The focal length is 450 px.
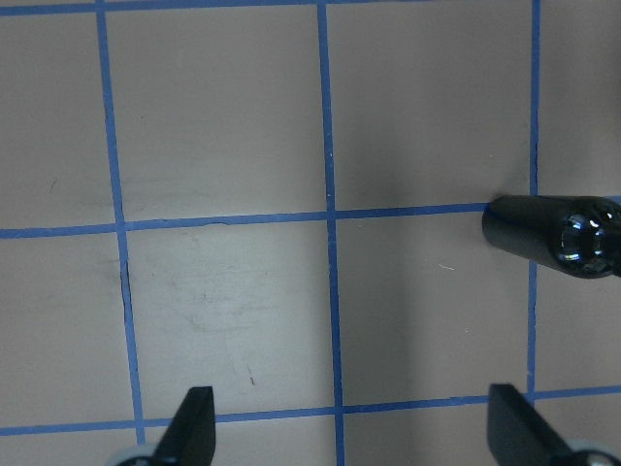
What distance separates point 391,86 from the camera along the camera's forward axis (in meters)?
0.512

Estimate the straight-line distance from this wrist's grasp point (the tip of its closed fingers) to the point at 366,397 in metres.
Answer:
0.420

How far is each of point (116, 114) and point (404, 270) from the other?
373mm

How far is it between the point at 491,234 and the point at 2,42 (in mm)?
578

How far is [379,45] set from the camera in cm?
50.6

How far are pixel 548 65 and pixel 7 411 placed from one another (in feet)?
2.469

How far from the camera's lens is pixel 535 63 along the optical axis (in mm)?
517

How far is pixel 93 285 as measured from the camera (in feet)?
1.705

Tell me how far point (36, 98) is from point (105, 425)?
1.266 ft

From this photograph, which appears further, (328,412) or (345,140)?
(328,412)

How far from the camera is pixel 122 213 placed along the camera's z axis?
512 millimetres

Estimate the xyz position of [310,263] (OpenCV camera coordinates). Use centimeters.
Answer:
(-0.4, 3.4, 53.0)

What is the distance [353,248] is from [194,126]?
0.228m

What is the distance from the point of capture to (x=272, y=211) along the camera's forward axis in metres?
0.521

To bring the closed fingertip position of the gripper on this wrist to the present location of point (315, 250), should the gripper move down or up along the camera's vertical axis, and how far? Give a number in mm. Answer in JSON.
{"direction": "up", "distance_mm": 38}

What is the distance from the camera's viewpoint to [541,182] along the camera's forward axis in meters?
0.533

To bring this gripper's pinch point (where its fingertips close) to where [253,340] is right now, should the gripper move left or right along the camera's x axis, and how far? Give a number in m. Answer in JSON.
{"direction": "left", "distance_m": 0.083}

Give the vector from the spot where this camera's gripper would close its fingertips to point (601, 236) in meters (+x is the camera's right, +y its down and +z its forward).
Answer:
(0.221, -0.056, 0.204)

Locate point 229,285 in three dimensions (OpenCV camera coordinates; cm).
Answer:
(-9.8, 6.0, 52.8)

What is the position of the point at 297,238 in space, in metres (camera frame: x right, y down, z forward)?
(-0.018, 0.004, 0.526)

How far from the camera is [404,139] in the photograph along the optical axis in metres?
0.519

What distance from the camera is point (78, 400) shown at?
1.751 ft

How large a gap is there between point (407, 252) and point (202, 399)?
0.426 meters

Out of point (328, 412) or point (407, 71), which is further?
point (328, 412)
